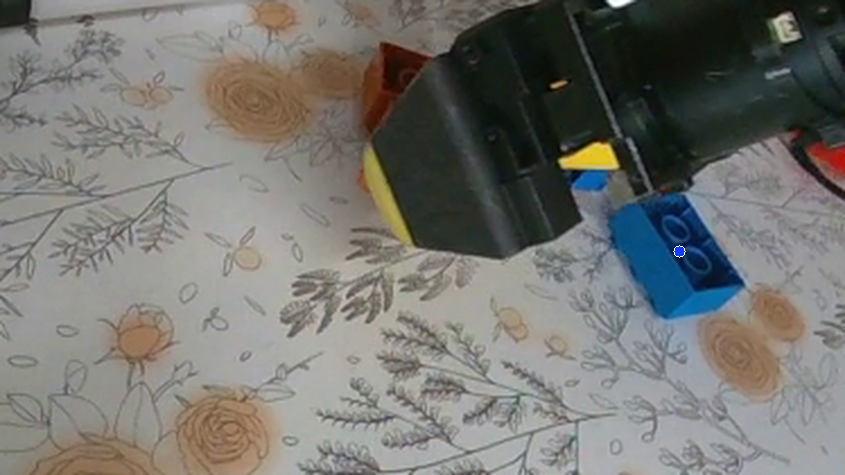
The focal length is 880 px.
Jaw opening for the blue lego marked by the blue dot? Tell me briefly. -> It's about 2.0 inches across.
